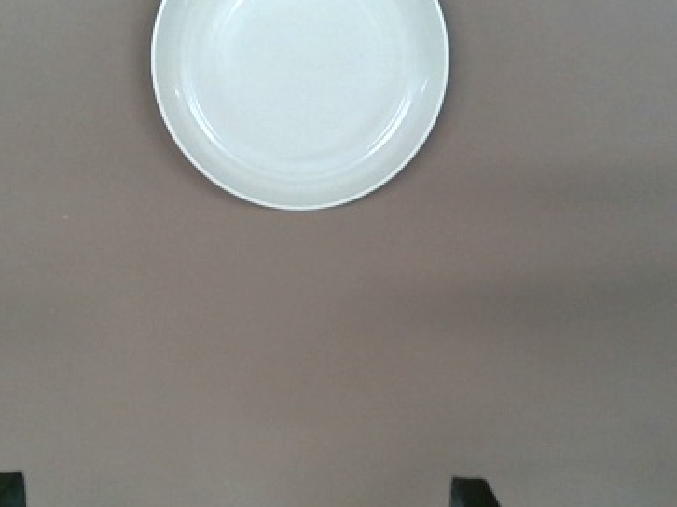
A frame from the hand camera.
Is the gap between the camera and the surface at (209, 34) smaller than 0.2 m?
no
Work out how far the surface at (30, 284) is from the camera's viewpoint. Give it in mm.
540
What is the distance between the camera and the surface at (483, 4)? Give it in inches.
19.5
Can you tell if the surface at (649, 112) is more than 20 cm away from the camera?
yes
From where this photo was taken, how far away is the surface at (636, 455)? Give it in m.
0.621
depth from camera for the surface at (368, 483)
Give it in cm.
61.5
